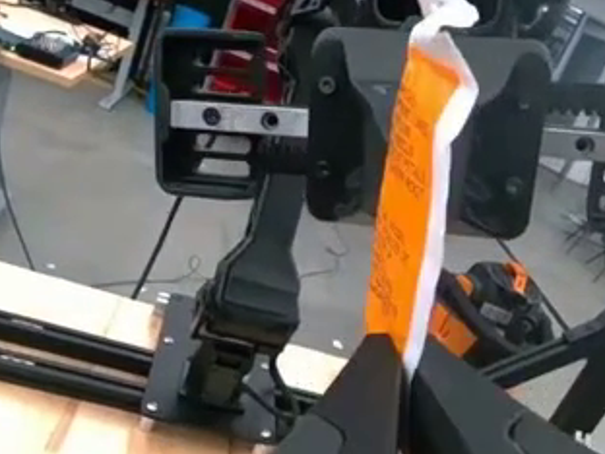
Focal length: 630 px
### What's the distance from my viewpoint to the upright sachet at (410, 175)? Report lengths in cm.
The depth is 10.3 cm.

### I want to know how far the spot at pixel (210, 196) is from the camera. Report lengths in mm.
I'd estimate 237 mm.

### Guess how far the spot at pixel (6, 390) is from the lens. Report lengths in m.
I'd say 0.548 m.

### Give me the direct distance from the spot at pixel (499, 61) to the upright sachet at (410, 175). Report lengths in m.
Roughly 0.096 m in a straight line.

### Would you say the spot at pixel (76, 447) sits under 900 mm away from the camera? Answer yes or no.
yes

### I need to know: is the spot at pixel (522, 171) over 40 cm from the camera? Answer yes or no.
no

